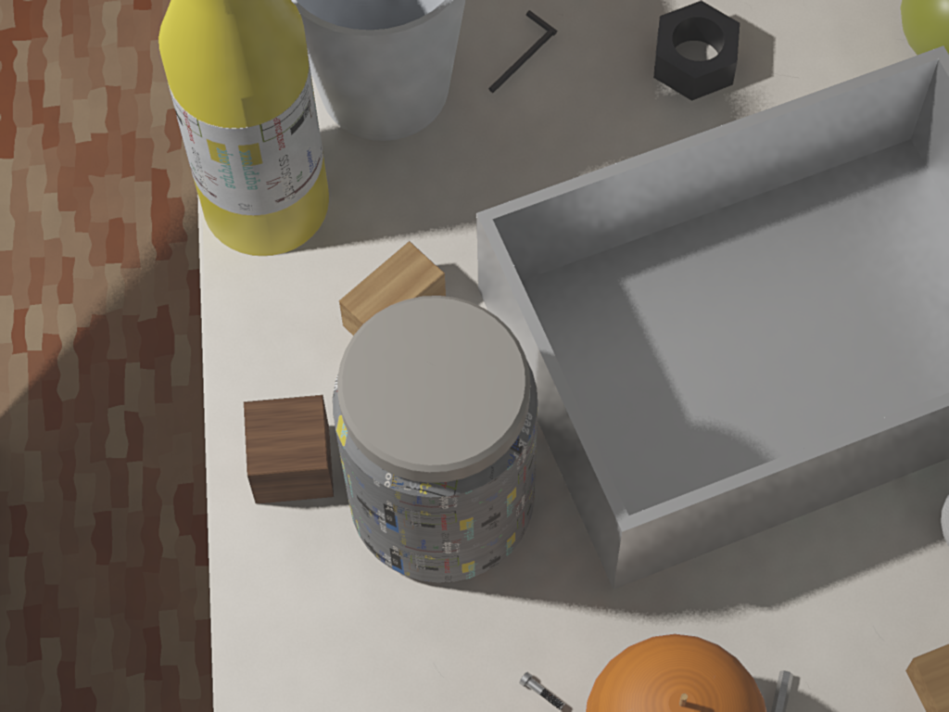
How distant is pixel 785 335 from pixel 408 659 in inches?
8.93

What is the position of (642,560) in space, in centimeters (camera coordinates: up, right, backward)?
(-8.6, 7.1, -89.2)

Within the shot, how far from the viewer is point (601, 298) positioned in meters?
0.97

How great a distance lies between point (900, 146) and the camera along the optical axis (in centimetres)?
100.0

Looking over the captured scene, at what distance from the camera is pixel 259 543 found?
924 mm

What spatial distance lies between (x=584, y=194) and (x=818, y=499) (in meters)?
0.17

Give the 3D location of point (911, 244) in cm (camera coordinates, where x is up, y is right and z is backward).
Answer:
(5.2, 20.2, -97.8)

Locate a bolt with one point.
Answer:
[540, 691]

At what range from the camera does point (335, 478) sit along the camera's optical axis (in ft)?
3.07

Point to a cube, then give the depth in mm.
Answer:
(288, 449), 905 mm

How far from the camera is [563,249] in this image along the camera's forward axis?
0.96 meters

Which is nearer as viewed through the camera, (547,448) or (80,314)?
(547,448)

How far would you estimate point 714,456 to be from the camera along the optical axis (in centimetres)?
93.5

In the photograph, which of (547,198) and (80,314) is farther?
(80,314)

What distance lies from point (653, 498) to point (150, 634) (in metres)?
0.72

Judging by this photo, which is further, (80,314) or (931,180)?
(80,314)

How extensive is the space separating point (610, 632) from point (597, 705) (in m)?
0.07

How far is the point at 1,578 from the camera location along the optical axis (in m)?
1.58

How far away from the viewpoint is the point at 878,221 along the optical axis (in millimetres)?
984
